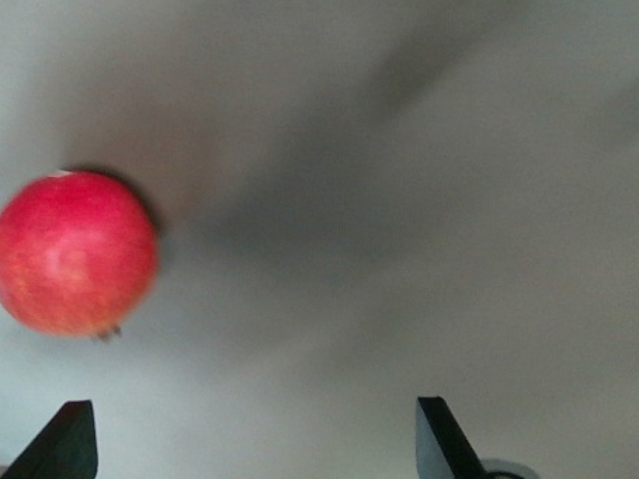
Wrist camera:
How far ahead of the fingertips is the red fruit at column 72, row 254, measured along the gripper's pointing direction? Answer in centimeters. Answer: 8.0 centimeters
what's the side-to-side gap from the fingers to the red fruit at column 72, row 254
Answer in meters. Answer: left 0.086 meters
